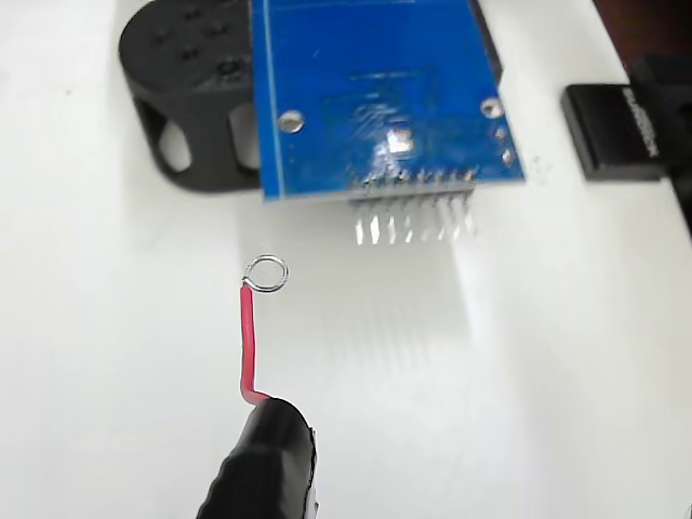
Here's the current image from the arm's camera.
(1) Where along the depth axis is the board near 373,97, counting from the camera? Round it.
Solution: The board near 373,97 sits about 25 centimetres away.
